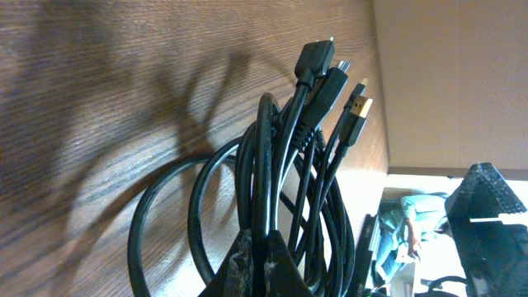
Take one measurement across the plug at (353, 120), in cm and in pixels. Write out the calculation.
Physical size ≈ 3.1 cm
Edges: (345, 144), (363, 96)
Size in pixels = √((363 - 345)² + (144 - 96)²) = 51 px
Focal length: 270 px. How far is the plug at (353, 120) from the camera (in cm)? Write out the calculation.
Depth = focal length × physical size / size in pixels = 270 × 3.1 / 51 = 16.4 cm
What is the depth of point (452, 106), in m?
0.708
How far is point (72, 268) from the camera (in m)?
0.110
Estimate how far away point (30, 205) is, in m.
0.099
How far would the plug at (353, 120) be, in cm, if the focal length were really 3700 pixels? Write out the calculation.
Depth = focal length × physical size / size in pixels = 3700 × 3.1 / 51 = 224.9 cm
